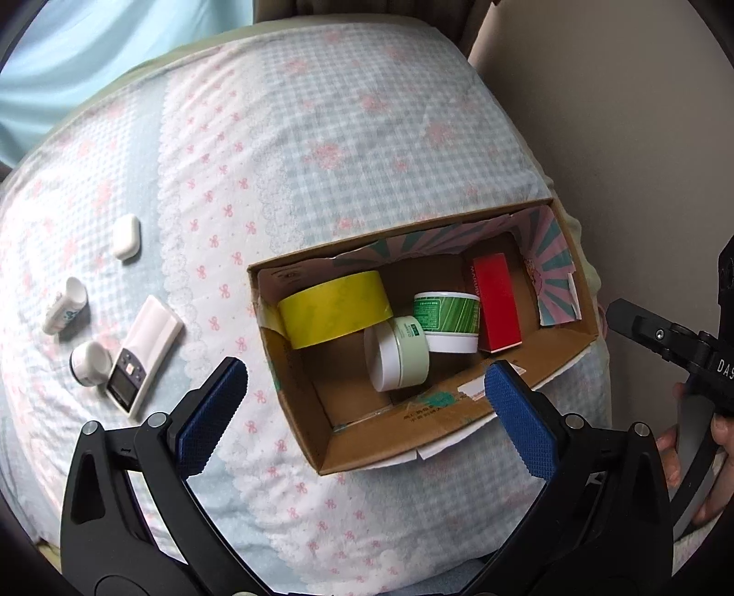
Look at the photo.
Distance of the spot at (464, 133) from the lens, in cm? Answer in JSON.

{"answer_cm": 37.5}

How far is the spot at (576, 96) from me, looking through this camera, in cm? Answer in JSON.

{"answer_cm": 37.1}

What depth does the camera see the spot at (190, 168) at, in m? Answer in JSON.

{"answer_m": 0.302}

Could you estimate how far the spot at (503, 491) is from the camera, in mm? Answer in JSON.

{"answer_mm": 269}

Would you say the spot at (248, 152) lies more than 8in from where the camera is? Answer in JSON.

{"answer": true}

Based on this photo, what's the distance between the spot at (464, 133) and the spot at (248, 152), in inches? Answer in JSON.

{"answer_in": 12.5}

